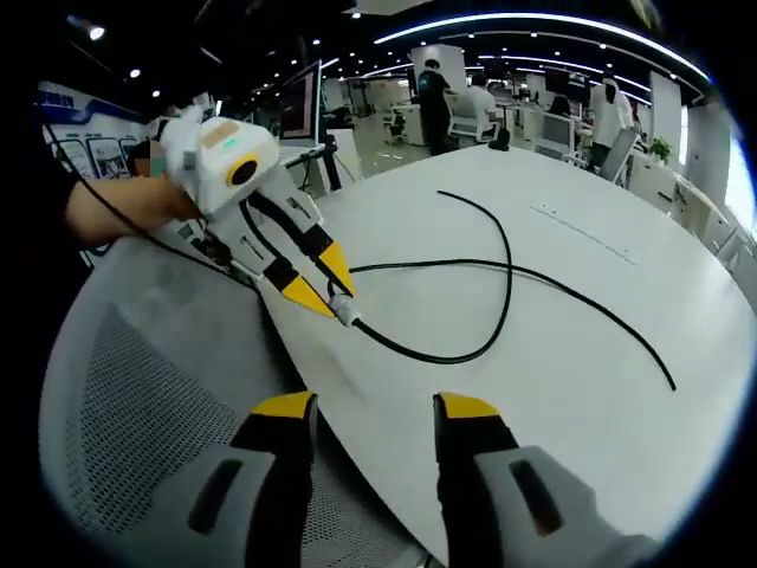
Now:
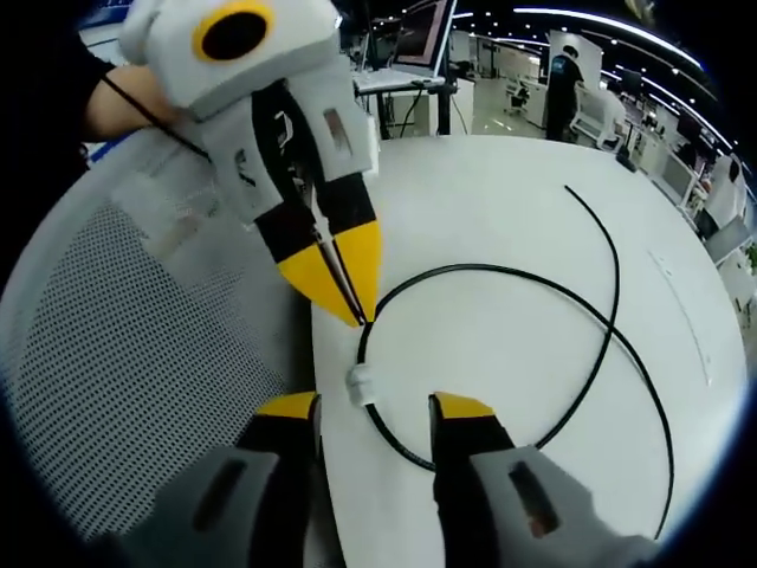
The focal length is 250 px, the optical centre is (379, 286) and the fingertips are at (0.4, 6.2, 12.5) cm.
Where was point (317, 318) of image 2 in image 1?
[292, 339]
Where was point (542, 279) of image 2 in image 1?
[443, 261]
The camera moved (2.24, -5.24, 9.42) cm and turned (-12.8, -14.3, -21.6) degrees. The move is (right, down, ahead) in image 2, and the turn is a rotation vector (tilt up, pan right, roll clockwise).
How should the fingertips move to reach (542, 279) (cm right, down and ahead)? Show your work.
In image 1: (443, 261)
Lens distortion: large, but it mostly cancels out here
Without the rotation = (443, 261) rotated by (12.8, 14.3, 21.6) degrees = (536, 240)
Disparity in y = 240 − 279 = -39 px
Pixels from centre = 240 − 286 = -46 px
Depth = (focal length × move down − pixels from centre × move ahead) ÷ disparity = (250 × (-5.24) − (-46) × 9.42) ÷ (-39) = (-1310 − (-433.32)) ÷ (-39) = -876.68 ÷ (-39) = 22.5 cm
Right of the camera ≈ 17.4 cm
Down from the camera ≈ -0.7 cm
Offset = (right, down, depth) − fingertips = (17.4, -0.7, 22.5) − (0.4, 6.2, 12.5) = (17.0, -6.9, 10.0) cm
If I closed now, would that point be between the fingertips? no
